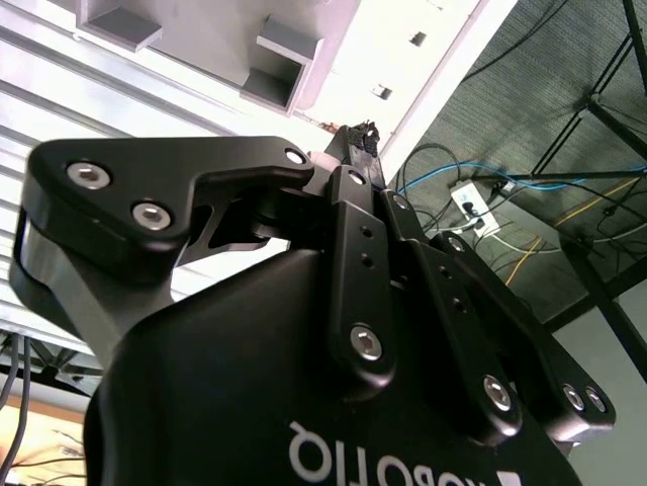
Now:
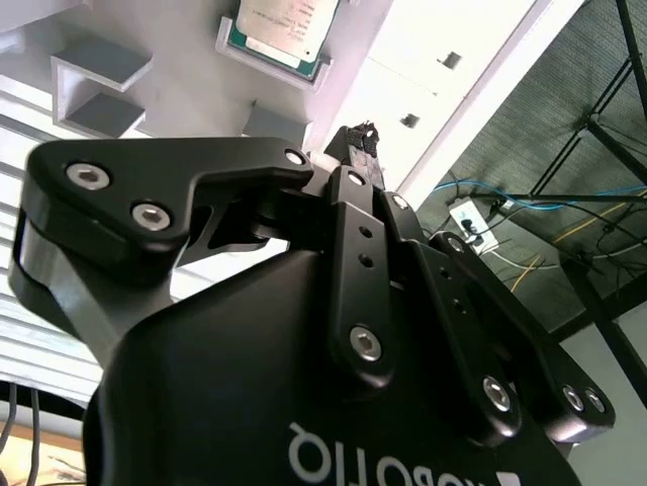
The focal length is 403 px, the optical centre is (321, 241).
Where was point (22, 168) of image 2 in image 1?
[40, 95]
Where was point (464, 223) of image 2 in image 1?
[465, 205]
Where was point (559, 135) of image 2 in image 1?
[560, 116]
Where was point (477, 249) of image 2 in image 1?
[479, 233]
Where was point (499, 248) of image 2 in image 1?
[500, 232]
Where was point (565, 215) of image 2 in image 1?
[566, 198]
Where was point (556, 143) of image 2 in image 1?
[557, 124]
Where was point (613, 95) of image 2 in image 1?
[613, 75]
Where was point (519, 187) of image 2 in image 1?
[519, 169]
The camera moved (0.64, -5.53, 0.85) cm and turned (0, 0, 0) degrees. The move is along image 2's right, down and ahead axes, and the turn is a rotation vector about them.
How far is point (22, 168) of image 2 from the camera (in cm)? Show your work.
Match in image 1: (40, 95)
Lens distortion: small
Without the rotation = (40, 95) rotated by (0, 0, 0) degrees = (40, 95)
Disparity in y = 95 - 168 = -73 px
Pixels from centre = 95 - 241 = -146 px
Depth = (focal length * move down - pixels from centre * move ahead) / disparity = (403 * (-5.53) - (-146) * 0.85) / (-73) = (-2228.59 - (-124.1)) / (-73) = -2104.49 / (-73) = 28.8 cm
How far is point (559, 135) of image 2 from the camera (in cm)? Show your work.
Match in image 1: (560, 116)
Lens distortion: small
Without the rotation = (560, 116) rotated by (0, 0, 0) degrees = (560, 116)
Disparity in y = 116 - 135 = -19 px
Pixels from centre = 116 - 241 = -125 px
Depth = (focal length * move down - pixels from centre * move ahead) / disparity = (403 * (-5.53) - (-125) * 0.85) / (-19) = (-2228.59 - (-106.25)) / (-19) = -2122.34 / (-19) = 111.7 cm
